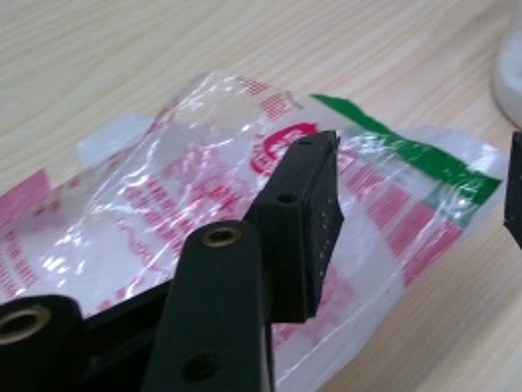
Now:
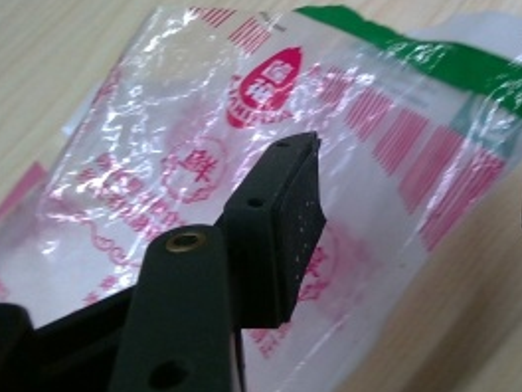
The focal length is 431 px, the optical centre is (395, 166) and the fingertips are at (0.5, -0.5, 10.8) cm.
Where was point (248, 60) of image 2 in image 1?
[271, 124]
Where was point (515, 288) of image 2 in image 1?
[445, 328]
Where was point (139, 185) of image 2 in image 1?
[173, 204]
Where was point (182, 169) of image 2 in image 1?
[210, 198]
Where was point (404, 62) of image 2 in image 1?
[394, 152]
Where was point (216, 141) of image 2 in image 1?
[241, 181]
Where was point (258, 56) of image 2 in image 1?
[279, 123]
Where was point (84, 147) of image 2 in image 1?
[132, 167]
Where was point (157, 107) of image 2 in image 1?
[197, 146]
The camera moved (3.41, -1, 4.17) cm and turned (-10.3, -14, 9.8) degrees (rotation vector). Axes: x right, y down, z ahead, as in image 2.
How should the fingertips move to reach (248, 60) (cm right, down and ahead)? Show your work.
In image 1: (271, 124)
Lens distortion: small
Without the rotation = (271, 124) rotated by (10.3, 14, -9.8) degrees = (366, 60)
Parallax in x = 366 - 248 = 118 px
Pixels from centre = 366 - 395 = -29 px
Depth = (focal length * move right - pixels from centre * move ahead) / parallax = (431 * 3.41 - (-29) * 4.17) / 118 = (1469.71 - (-120.93)) / 118 = 1590.64 / 118 = 13.5 cm
Right of the camera = (x - centre x) * depth / focal length = (248 - 395) * 13.5 / 431 = -4.6 cm
Down from the camera = (y - centre y) * depth / focal length = (60 - 166) * 13.5 / 431 = -3.3 cm
From the fingertips = (right, down, depth) - fingertips = (-4.6, -3.3, 13.5) - (0.5, -0.5, 10.8) = (-5.1, -2.8, 2.7) cm
Is that point where the fingertips would close? no
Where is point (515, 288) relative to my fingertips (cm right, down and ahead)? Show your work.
In image 1: (445, 328)
Lens distortion: small
Without the rotation = (445, 328) rotated by (10.3, 14, -9.8) degrees = (573, 232)
Parallax in x = 573 - 515 = 58 px
Pixels from centre = 573 - 395 = 178 px
Depth = (focal length * move right - pixels from centre * move ahead) / parallax = (431 * 3.41 - 178 * 4.17) / 58 = (1469.71 - 742.26) / 58 = 727.45 / 58 = 12.5 cm
Right of the camera = (x - centre x) * depth / focal length = (515 - 395) * 12.5 / 431 = 3.5 cm
Down from the camera = (y - centre y) * depth / focal length = (288 - 166) * 12.5 / 431 = 3.5 cm
From the fingertips = (right, down, depth) - fingertips = (3.5, 3.5, 12.5) - (0.5, -0.5, 10.8) = (3.0, 4.0, 1.7) cm
Is that point where the fingertips would close? no
